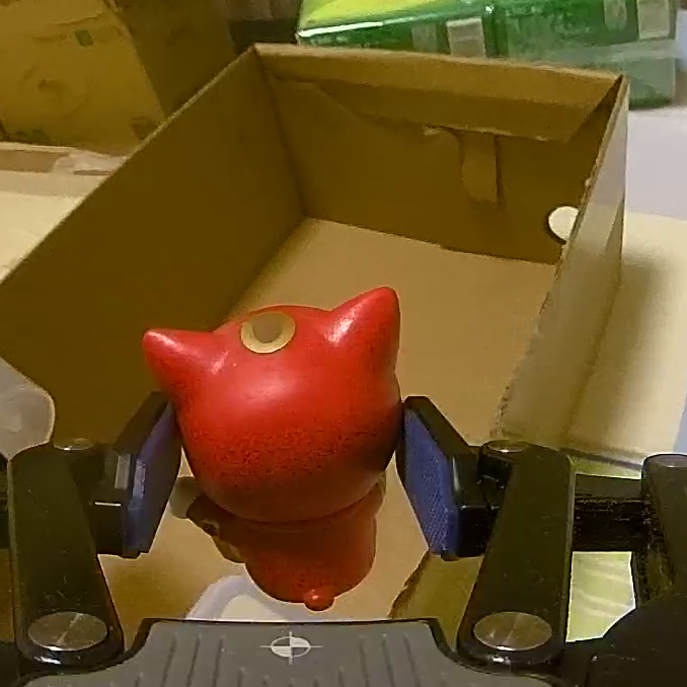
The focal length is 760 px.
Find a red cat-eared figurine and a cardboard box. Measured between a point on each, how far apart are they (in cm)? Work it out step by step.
Red cat-eared figurine: pixel (288, 405), depth ≈ 12.1 cm
Cardboard box: pixel (85, 49), depth ≈ 116.1 cm
Offset across the image ≈ 45.3 cm
Depth offset = 116.1 - 12.1 = 104.0 cm
Straight-line distance = √(offset across the image² + depth offset²) = √(45.3² + 104.0²) = 113.4 cm
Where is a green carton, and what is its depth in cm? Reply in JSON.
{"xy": [429, 7], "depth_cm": 48.8}
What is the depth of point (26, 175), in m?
1.23
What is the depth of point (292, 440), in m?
0.12
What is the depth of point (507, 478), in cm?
9.3
